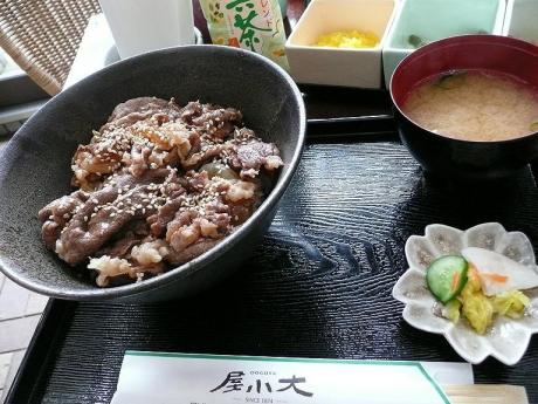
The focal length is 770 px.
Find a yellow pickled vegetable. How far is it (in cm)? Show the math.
Location: (483, 303)
Edge pixels: (445, 305), (530, 302)
Span in pixels = sqrt((530 - 445)^2 + (305 - 302)^2) = 85 px
Physical span ≈ 5.3 cm
Distance from the camera = focal length * physical span / span in pixels = 770 * 5.3 / 85 = 48.0 cm
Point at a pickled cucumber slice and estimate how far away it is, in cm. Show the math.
Location: (447, 276)
Edge pixels: (436, 298), (457, 255)
Span in pixels = sqrt((457 - 436)^2 + (298 - 255)^2) = 48 px
Physical span ≈ 3.0 cm
Distance from the camera = focal length * physical span / span in pixels = 770 * 3.0 / 48 = 48.1 cm
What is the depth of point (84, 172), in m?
0.55
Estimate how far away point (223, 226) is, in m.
0.49
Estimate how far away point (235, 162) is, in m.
0.54
